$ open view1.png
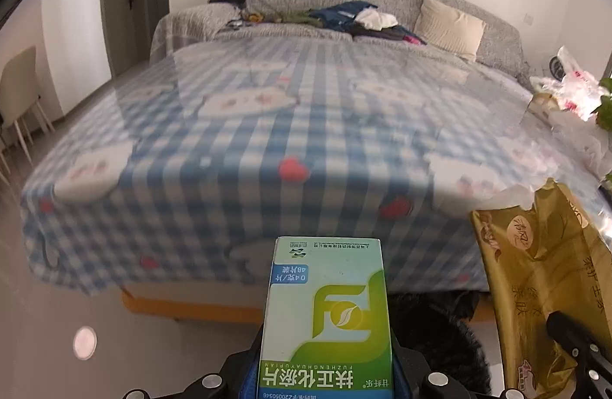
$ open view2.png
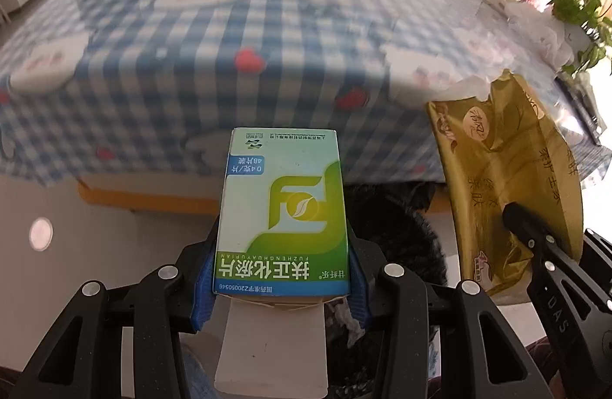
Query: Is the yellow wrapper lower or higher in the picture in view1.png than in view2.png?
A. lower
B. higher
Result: A.
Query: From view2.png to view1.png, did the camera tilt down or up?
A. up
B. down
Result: A.
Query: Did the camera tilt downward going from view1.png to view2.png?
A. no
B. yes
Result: B.
